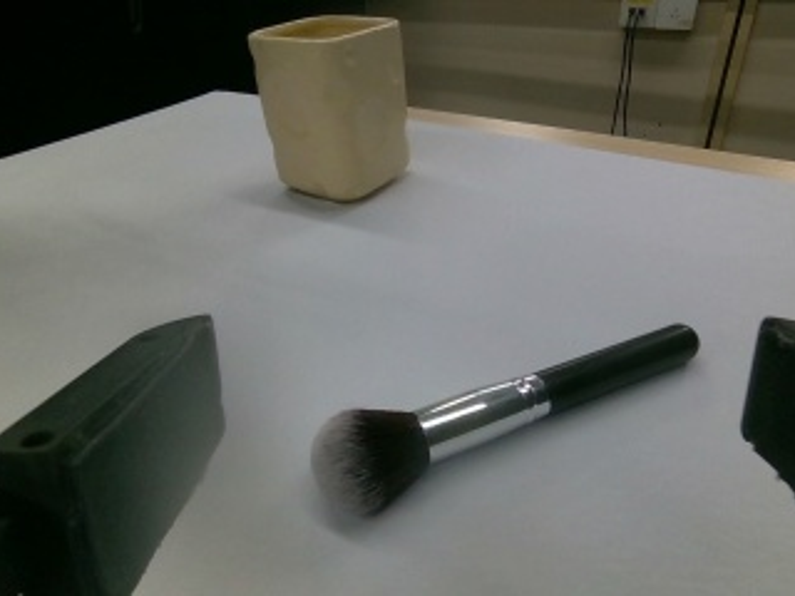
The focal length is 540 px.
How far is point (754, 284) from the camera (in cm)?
27.6
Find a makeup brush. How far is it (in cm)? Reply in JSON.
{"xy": [376, 448], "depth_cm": 17.7}
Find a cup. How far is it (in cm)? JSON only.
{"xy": [329, 58], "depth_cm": 31.9}
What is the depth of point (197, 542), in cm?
17.7
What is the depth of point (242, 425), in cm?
21.7
